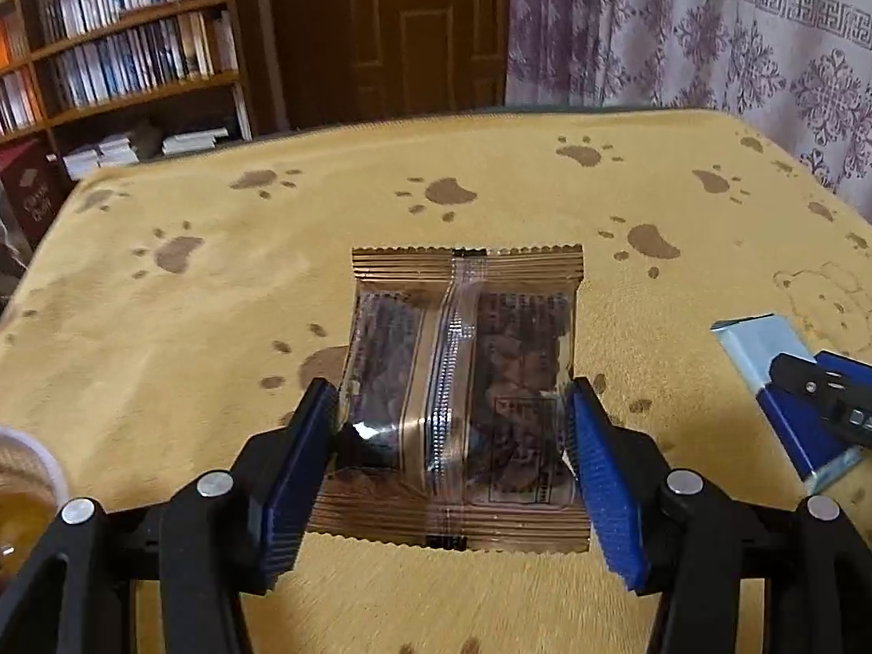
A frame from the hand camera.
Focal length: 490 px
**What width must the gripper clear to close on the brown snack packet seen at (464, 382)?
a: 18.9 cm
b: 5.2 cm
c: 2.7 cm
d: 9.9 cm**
b: 5.2 cm

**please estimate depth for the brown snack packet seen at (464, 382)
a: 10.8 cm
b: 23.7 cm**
a: 10.8 cm

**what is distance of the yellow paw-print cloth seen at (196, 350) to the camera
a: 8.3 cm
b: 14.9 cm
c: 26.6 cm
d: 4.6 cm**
c: 26.6 cm

